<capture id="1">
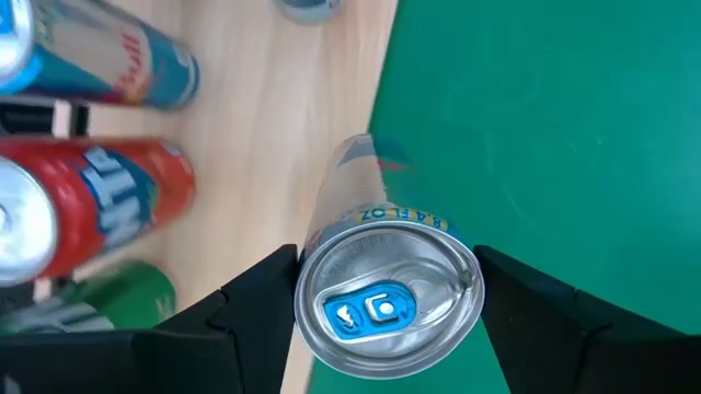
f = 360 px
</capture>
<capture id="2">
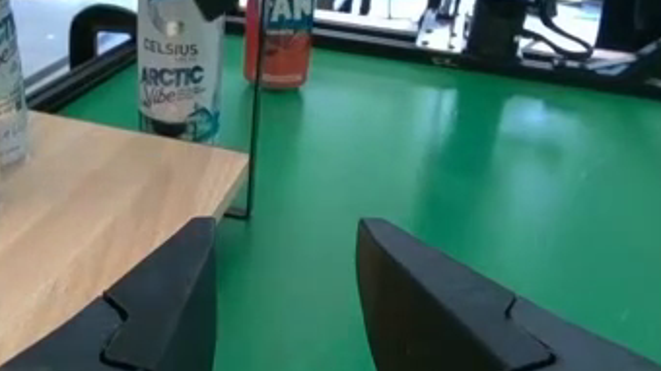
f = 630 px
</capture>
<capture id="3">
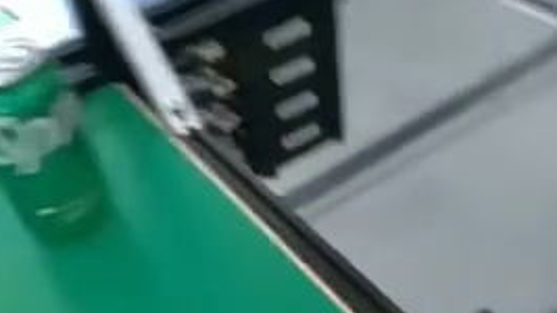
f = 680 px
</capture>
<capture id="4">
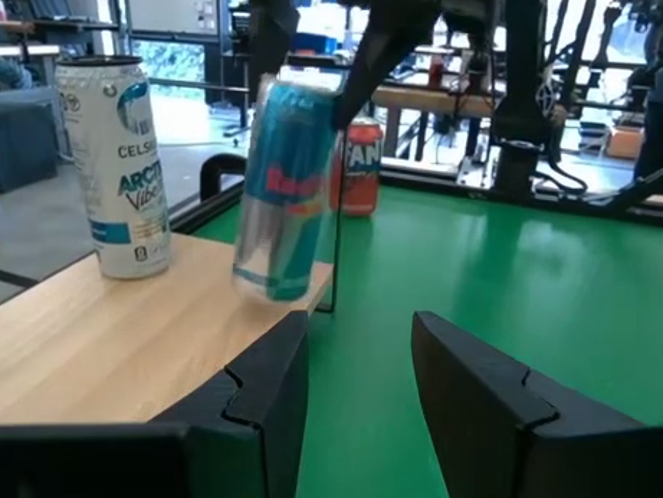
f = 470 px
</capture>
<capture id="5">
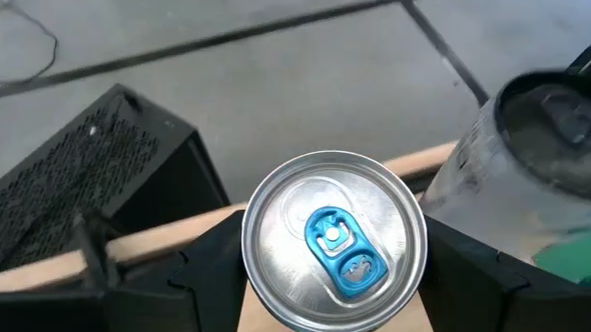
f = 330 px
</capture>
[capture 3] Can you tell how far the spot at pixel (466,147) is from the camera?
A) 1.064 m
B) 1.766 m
B
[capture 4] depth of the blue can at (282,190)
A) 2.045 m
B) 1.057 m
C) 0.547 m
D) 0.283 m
D
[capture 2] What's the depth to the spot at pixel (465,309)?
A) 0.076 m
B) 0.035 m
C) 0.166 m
A
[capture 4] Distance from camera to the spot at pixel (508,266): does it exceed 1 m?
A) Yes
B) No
B
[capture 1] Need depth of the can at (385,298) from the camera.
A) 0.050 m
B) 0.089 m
B
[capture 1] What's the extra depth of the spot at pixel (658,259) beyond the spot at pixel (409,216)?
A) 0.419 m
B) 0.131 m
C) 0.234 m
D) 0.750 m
C
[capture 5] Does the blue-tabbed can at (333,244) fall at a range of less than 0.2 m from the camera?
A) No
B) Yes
B
